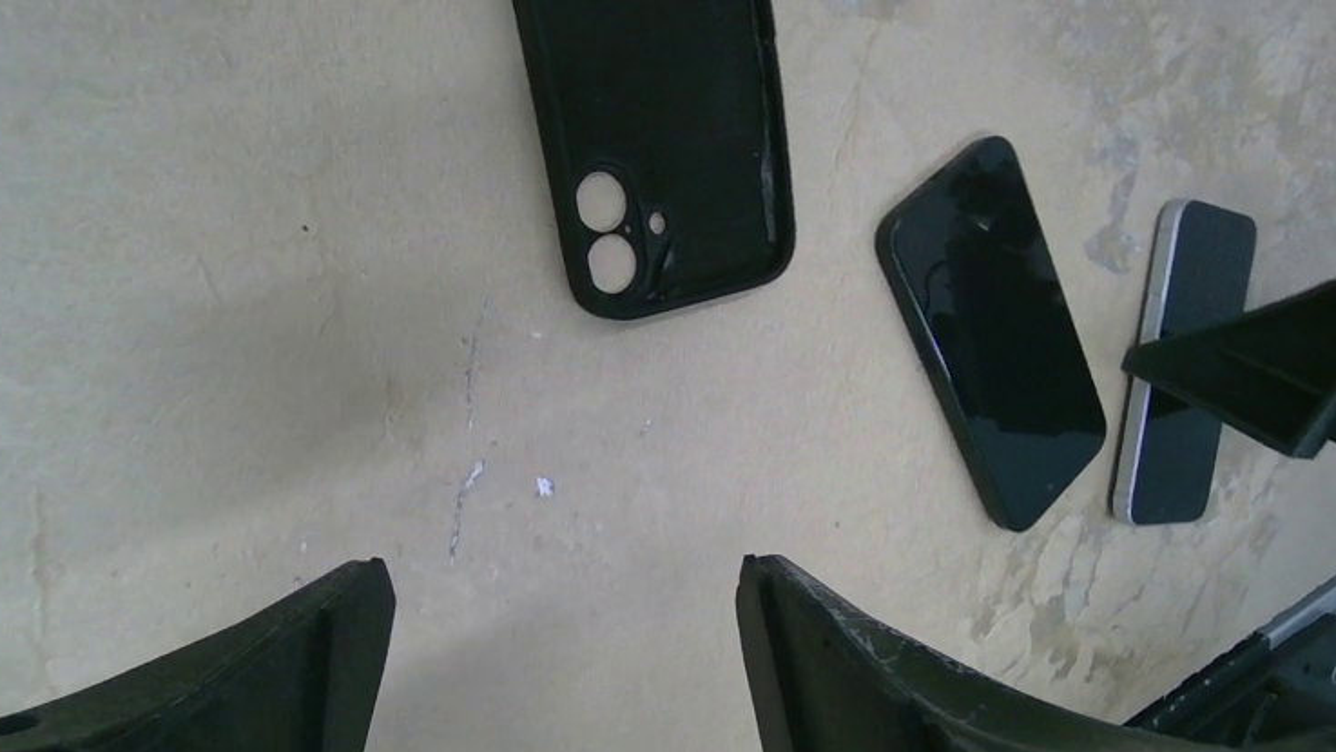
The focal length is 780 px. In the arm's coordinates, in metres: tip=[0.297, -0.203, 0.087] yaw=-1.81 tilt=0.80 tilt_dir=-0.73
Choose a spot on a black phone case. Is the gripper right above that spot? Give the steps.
Black phone case: at (651, 71)
Where the gripper would land: (457, 493)
Gap right in the image ≈ 0.056 m
Gap up in the image ≈ 0.118 m
Image right, in the arm's axes = (cos(yaw), sin(yaw)) = (cos(-1.81), sin(-1.81)) = (-0.237, -0.972)
Image up, in the arm's axes = (-sin(yaw), cos(yaw)) = (0.972, -0.237)
Move = gap right * image right + gap up * image up = 0.056 * (-0.237, -0.972) + 0.118 * (0.972, -0.237) = (0.101, -0.082) m
Target = tip + move = (0.297, -0.203) + (0.101, -0.082) = (0.398, -0.285) m
Length of the move = sqrt(0.101^2 + (-0.082)^2) = 0.130 m
Lined up (within 0.02 m)? 0.130 >= 0.02, so no
